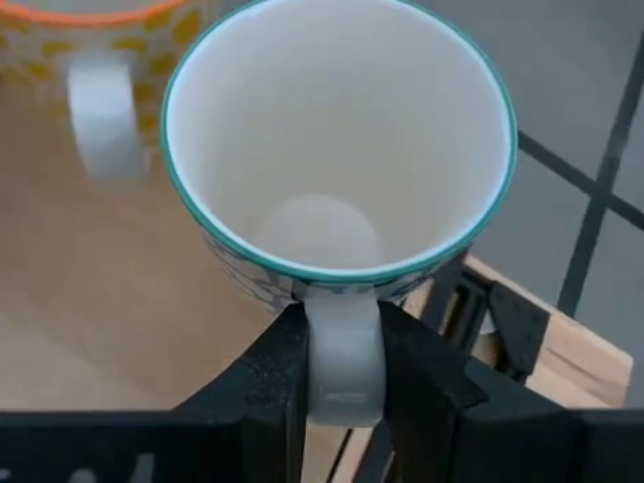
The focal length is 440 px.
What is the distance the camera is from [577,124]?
5.238ft

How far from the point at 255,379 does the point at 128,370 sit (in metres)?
0.139

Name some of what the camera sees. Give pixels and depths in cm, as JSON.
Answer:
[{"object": "mug", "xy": [340, 148], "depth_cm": 15.0}]

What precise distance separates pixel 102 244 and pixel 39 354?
52mm

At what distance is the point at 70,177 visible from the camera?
19.7 cm

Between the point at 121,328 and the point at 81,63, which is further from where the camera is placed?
the point at 121,328

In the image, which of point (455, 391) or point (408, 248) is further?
point (408, 248)

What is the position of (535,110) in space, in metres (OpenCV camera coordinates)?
(0.748, -0.458, 1.550)

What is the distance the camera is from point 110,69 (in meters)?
0.115

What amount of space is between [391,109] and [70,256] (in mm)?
150

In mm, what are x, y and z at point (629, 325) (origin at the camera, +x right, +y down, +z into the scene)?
(1005, 274, 1447)

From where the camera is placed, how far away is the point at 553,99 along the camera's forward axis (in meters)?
1.589

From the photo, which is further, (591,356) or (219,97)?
(591,356)

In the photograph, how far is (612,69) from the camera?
1720mm

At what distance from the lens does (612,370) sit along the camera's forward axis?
1.407ft

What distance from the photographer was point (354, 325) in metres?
0.094

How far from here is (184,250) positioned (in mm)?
202
